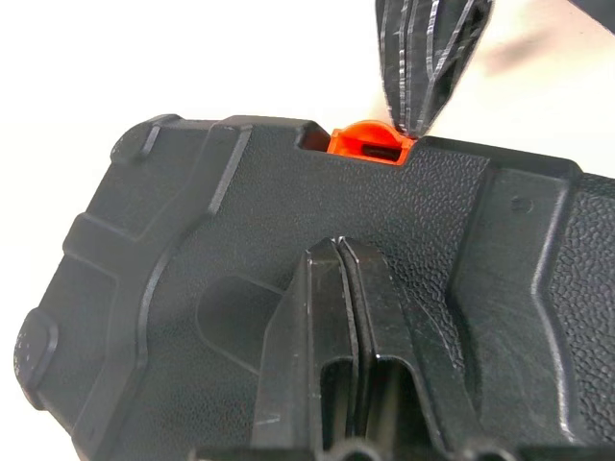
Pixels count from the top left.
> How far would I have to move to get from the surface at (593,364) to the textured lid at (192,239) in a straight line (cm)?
About 13.3 centimeters.
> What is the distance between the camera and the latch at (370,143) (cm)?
About 13.3 centimeters.
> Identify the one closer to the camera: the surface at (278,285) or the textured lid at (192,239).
The surface at (278,285).
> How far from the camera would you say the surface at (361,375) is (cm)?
About 6.1 centimeters.
